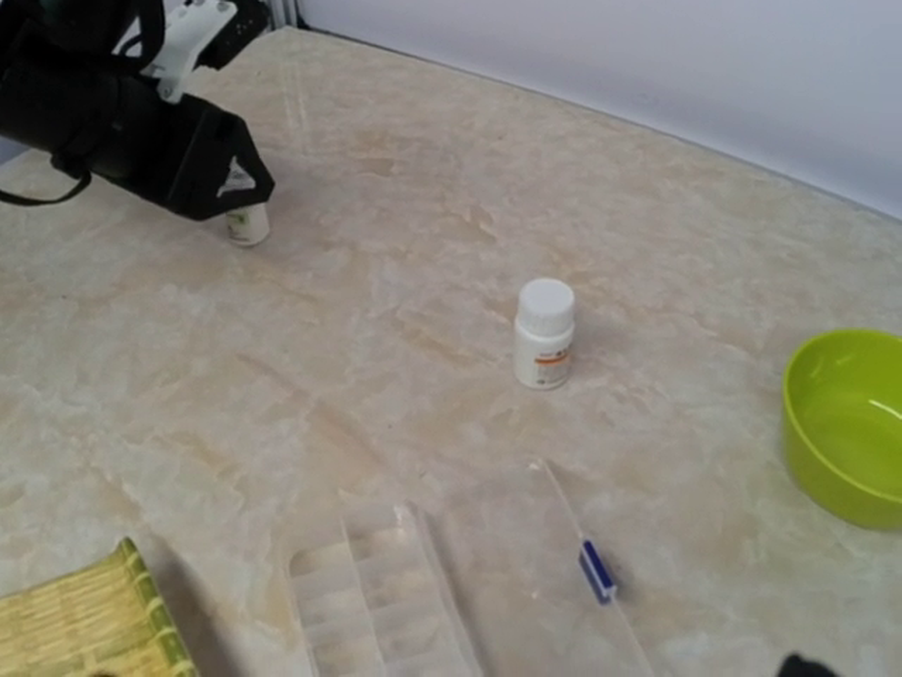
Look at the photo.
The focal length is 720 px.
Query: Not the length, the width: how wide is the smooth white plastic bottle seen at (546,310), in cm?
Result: Just about 3.1 cm.
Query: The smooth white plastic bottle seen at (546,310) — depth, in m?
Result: The depth is 0.367 m.
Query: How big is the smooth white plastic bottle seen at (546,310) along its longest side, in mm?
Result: I make the smooth white plastic bottle seen at (546,310) about 63 mm.
